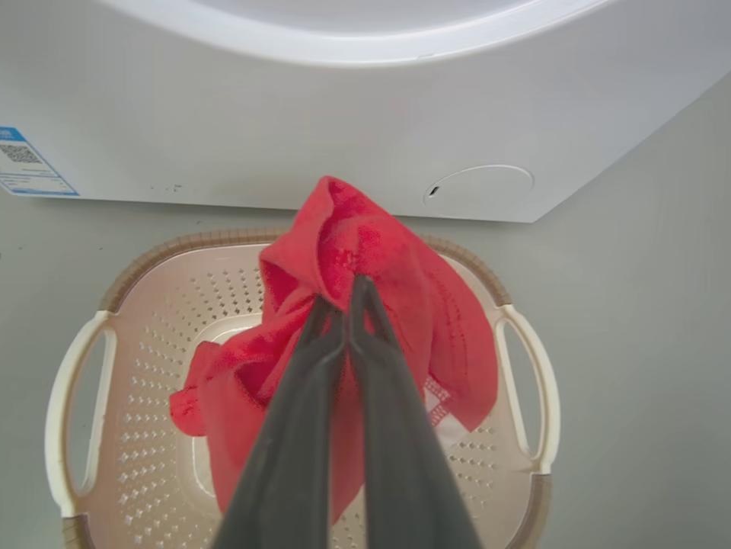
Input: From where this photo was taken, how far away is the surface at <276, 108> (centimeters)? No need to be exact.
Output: 28 centimeters
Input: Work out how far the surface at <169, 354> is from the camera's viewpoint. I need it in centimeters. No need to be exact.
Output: 33 centimeters
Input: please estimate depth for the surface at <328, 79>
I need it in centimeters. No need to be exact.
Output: 26 centimeters
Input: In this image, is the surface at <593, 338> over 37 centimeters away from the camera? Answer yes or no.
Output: yes
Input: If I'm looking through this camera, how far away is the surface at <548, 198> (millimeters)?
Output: 420 millimeters
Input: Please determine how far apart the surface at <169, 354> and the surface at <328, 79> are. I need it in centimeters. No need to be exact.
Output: 26 centimeters
